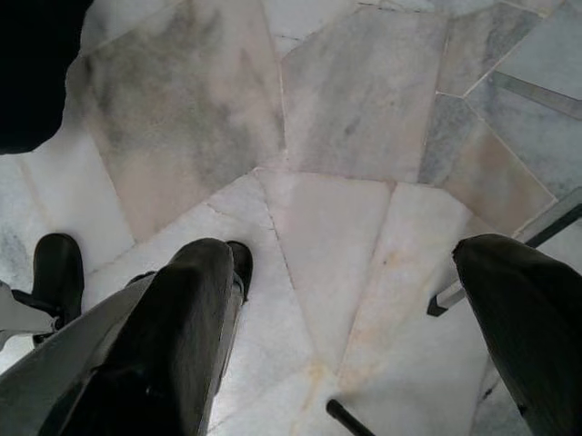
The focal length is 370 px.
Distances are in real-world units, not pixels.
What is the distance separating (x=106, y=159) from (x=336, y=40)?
0.429 meters

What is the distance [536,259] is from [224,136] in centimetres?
57.3

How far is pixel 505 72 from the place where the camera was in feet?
2.166

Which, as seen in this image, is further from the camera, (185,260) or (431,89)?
(431,89)

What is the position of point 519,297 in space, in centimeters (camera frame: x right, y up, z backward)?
(4.5, -1.7, -7.3)

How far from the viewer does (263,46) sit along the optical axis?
61.5cm

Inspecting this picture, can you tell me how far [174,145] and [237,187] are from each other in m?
0.123

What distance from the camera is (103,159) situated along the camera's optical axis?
0.590 meters

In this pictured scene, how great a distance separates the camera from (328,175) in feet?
2.062

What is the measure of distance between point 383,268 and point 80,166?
52.6cm

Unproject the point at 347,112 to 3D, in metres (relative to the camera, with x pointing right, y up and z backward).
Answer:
(0.097, 0.171, -0.631)

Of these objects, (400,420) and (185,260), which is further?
(400,420)

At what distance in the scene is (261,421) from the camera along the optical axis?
620 mm

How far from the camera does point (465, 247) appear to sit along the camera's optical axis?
0.320 ft

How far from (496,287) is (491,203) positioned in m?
0.656

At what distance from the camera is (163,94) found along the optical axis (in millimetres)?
599

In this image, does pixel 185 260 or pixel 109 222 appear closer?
pixel 185 260

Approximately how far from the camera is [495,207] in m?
0.658

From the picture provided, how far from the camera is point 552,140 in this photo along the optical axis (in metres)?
0.670

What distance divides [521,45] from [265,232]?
22.37 inches

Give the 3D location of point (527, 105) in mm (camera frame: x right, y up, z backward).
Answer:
(429, 192, -665)
